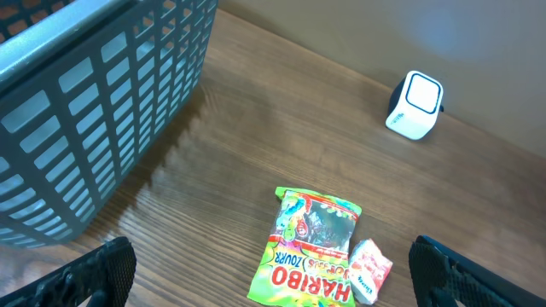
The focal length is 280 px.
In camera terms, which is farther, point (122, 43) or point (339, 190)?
point (339, 190)

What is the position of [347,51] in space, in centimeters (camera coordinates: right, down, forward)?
(17.8, -24.8, 66.9)

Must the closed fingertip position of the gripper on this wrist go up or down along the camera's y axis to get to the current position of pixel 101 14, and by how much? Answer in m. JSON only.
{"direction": "up", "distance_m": 0.115}

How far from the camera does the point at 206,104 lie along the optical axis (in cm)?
50.1

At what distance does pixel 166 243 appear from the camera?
1.166 ft

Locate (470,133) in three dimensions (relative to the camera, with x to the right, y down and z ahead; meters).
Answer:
(0.494, -0.052, 0.690)

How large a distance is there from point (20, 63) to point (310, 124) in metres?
0.462

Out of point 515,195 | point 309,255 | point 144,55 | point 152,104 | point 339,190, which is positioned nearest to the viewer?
point 144,55

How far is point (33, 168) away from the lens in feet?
0.604

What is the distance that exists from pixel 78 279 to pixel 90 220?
313 millimetres

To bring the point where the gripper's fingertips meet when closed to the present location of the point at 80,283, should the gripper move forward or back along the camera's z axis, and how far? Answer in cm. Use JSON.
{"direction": "back", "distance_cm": 2.5}

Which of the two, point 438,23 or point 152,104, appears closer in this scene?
point 152,104

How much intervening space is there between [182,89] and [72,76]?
233 millimetres

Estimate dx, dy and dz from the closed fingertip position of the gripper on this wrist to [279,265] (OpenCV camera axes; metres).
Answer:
(0.008, 0.107, 0.254)

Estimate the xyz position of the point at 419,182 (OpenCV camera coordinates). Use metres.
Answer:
(0.287, 0.057, 0.544)

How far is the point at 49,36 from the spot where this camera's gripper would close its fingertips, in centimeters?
15.1

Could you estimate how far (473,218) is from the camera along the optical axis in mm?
532

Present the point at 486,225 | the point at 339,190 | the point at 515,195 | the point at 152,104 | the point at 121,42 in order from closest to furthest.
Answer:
the point at 121,42, the point at 152,104, the point at 339,190, the point at 486,225, the point at 515,195

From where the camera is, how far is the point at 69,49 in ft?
0.508

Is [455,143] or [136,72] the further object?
[455,143]

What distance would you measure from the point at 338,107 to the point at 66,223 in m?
0.506

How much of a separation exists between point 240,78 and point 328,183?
27.6 centimetres

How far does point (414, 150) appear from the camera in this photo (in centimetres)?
59.4

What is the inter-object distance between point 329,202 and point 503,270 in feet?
1.172

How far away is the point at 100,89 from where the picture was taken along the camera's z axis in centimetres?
20.4

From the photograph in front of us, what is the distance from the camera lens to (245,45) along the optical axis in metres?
0.627

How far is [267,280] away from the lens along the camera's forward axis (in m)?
0.341
